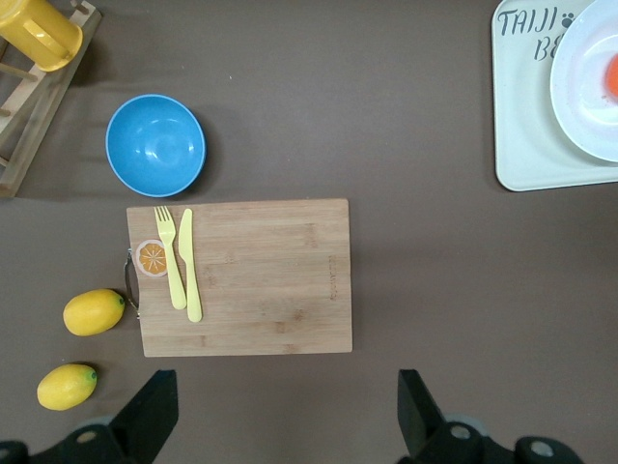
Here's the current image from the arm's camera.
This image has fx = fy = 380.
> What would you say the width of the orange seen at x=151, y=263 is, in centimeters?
4.6 cm
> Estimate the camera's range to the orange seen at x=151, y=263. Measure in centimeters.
55.9 cm
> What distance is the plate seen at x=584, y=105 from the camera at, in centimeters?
52.6 cm
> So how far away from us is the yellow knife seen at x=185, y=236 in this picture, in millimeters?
553 mm
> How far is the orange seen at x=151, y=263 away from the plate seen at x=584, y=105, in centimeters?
66.8 cm
